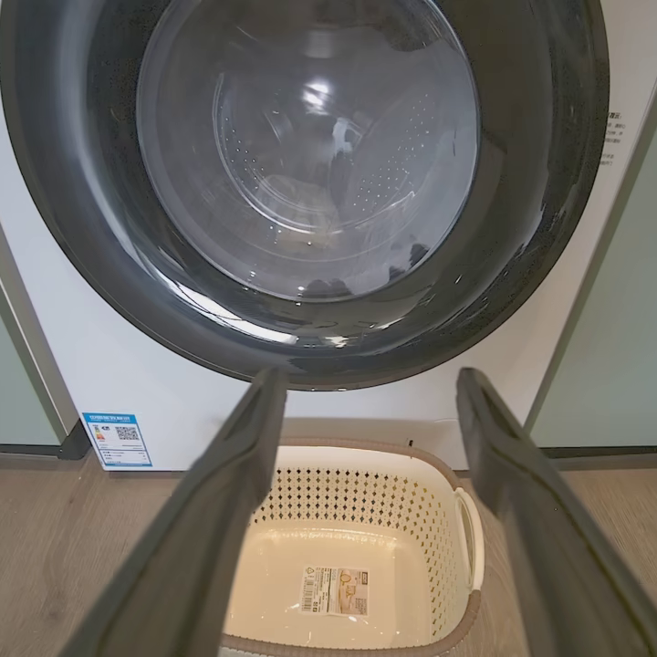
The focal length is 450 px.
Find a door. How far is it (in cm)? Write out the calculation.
Position in the image: (541, 182)
Endpoints: (31, 195), (588, 195)
Size in the image = 588 - 31 = 557 px
Physical size ≈ 47.1 cm
Distance from the camera = focal length * physical size / size in the image = 450 * 47.1 / 557 = 38.1 cm
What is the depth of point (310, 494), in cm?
59.9
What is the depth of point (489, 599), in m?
0.560
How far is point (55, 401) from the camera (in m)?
0.565
